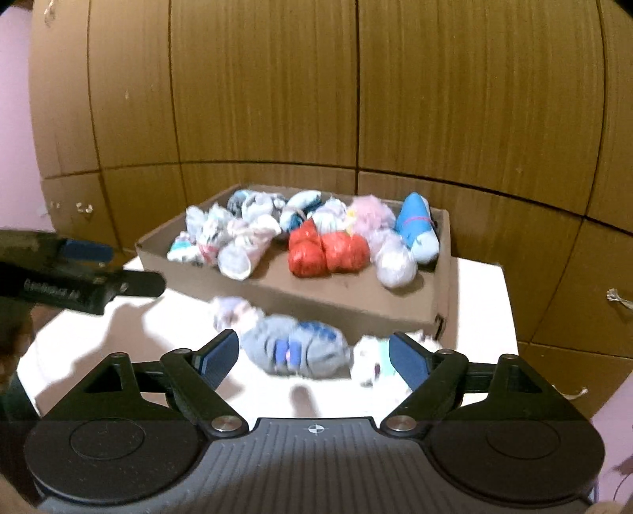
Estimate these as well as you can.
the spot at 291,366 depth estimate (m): 0.192
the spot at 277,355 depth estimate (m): 0.195
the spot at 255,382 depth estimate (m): 0.206
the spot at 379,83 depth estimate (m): 0.293
